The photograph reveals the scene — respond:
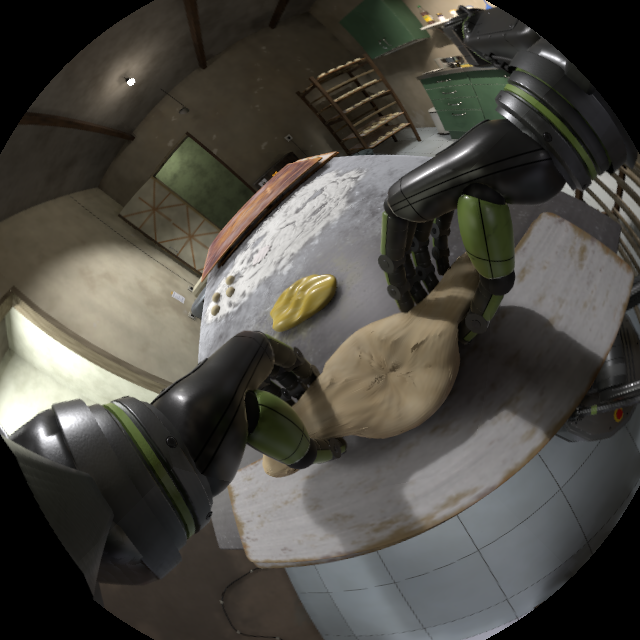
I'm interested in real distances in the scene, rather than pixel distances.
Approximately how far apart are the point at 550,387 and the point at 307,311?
1.035ft

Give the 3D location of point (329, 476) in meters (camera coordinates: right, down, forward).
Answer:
(0.010, 0.158, 0.180)

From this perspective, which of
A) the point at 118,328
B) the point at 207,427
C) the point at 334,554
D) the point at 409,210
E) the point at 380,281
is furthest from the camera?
the point at 118,328

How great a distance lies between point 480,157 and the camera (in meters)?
0.05

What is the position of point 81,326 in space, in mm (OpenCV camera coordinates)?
(-1507, 41, 769)

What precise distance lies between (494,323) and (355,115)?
144.63 inches

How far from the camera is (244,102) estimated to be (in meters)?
1.65

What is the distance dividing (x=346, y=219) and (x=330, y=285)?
19.2 cm

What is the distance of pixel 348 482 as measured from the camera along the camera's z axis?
16.6cm

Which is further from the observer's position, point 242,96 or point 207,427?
point 242,96

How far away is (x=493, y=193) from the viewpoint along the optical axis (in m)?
0.06

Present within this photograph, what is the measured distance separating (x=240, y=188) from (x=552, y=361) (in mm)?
4302

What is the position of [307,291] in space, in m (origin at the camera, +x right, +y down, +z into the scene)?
(-0.020, -0.046, 0.346)

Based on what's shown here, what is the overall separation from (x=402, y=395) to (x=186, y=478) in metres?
0.15

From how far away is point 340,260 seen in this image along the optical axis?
0.36 meters

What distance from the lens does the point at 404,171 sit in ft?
1.27

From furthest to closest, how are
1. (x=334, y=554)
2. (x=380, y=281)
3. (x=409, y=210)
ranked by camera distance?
(x=380, y=281), (x=334, y=554), (x=409, y=210)

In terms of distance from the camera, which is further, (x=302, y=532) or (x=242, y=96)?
(x=242, y=96)

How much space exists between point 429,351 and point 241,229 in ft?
2.87

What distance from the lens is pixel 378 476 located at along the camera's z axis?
154mm

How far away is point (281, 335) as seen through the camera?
1.198 ft

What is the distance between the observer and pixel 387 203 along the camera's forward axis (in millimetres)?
116

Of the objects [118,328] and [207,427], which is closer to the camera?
[207,427]
